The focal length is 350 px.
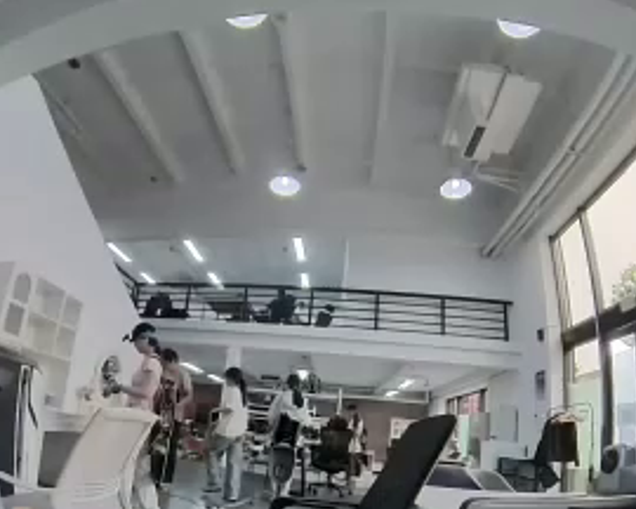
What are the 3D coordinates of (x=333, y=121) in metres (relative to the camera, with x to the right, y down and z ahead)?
(0.303, -2.350, 6.467)

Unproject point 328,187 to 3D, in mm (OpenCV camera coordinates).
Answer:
(227, -1378, 7554)

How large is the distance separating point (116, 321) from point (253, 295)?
3.365 m

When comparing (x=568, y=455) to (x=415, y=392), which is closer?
(x=568, y=455)

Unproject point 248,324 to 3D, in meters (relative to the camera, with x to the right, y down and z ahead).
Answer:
(-1.248, 1.237, 6.294)

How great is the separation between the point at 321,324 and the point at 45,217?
193.86 inches

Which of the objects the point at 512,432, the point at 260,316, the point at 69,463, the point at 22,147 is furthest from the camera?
the point at 260,316

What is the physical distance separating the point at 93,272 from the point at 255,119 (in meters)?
4.245

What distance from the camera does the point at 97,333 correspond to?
3.554 metres

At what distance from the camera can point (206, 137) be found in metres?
6.884

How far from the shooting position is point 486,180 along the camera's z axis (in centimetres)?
605.7

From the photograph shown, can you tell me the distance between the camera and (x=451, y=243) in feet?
23.568

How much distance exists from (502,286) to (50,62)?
24.183ft

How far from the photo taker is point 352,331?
6.203 m

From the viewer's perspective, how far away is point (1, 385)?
1030 millimetres

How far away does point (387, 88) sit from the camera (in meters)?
5.721

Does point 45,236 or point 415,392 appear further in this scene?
point 415,392

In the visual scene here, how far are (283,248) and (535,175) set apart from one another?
4765 mm

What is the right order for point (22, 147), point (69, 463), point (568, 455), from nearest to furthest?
point (69, 463), point (22, 147), point (568, 455)

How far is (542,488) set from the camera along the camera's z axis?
405.5cm

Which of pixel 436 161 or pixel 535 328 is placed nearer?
pixel 535 328

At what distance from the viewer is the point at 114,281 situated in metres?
4.044

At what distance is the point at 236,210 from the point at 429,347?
4.533m
